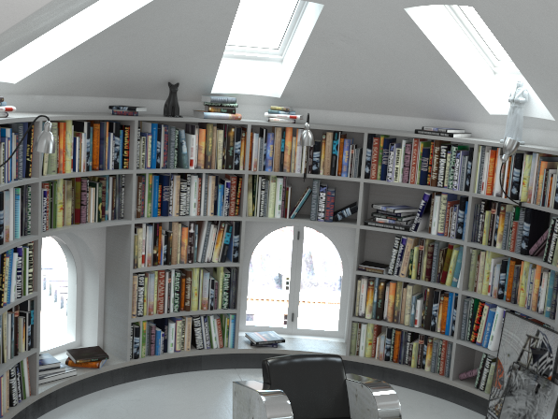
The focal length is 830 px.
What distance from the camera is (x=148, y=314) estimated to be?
6506mm

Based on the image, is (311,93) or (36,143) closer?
(36,143)

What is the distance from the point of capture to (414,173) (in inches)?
256

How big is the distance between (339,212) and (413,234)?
639 millimetres

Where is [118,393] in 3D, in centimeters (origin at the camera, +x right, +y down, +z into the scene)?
(-120, 138, 622)

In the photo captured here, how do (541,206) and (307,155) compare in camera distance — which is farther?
(307,155)

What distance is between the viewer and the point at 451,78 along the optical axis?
19.9ft

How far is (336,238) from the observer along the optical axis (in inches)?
279

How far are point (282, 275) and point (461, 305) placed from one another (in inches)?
1035

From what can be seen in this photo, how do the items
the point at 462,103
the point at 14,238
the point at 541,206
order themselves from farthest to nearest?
the point at 462,103 > the point at 541,206 > the point at 14,238

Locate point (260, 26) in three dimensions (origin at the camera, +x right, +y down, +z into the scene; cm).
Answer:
(-43, -423, 1935)

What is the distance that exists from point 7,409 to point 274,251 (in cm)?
2701

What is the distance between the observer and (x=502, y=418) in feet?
19.1

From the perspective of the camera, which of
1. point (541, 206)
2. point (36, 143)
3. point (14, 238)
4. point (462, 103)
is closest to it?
point (36, 143)

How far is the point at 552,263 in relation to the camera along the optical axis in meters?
5.60

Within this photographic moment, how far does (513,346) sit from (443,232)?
107 cm

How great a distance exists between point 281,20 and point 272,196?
43.6 feet

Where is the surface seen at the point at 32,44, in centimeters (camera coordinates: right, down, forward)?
(-158, -105, 538)

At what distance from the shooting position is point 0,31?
3.41 meters

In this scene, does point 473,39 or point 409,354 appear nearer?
point 473,39

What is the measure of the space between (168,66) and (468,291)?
2825mm

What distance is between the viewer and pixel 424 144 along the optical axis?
6.49m

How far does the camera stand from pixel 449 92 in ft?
20.5
